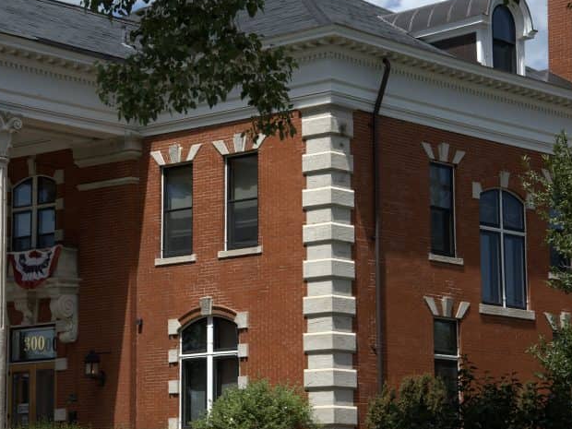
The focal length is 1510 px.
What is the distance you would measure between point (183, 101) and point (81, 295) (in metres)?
14.1

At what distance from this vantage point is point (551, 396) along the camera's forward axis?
55.3 feet

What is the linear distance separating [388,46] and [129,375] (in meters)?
9.19

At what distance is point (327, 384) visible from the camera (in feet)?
99.7

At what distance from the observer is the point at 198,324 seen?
33.0 m

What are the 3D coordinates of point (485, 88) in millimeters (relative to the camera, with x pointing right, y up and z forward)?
(4564, 2892, 34921)

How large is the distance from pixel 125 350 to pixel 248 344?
3328 millimetres

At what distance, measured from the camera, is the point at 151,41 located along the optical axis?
21.4 metres

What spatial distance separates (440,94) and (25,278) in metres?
10.3

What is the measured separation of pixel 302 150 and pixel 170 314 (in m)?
4.81

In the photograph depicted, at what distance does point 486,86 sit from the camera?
34.9 metres

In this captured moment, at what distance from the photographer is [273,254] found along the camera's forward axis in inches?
1256

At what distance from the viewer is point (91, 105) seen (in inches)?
1315

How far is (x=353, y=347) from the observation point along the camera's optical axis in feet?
101

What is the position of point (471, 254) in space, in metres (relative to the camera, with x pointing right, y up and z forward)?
(4.16, -0.89, 34.14)

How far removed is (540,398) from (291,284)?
49.0ft

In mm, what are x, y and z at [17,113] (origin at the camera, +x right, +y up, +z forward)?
(-5698, 2133, 31892)

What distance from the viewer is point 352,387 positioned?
30766 millimetres
